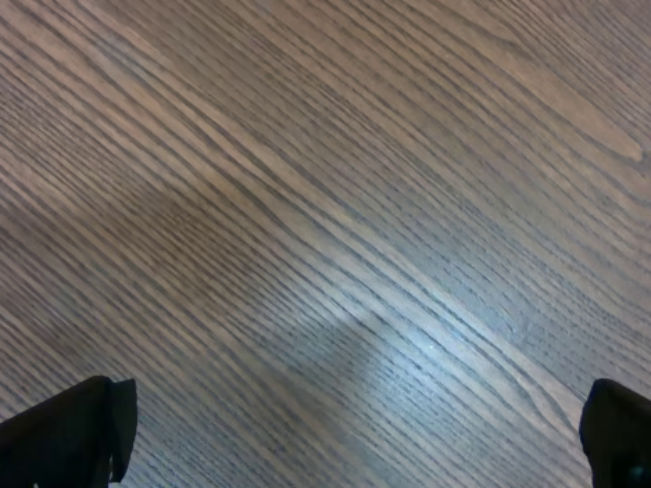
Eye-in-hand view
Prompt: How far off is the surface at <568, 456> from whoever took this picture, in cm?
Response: approx. 18.9 centimeters

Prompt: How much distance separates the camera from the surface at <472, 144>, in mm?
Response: approx. 207 millimeters

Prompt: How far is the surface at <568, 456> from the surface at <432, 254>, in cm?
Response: approx. 10.5 centimeters

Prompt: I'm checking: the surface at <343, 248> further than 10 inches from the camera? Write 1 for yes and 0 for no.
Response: 0

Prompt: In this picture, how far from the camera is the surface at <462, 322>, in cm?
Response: approx. 19.2 centimeters

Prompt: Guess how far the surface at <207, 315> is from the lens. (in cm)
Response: approx. 17.8 centimeters

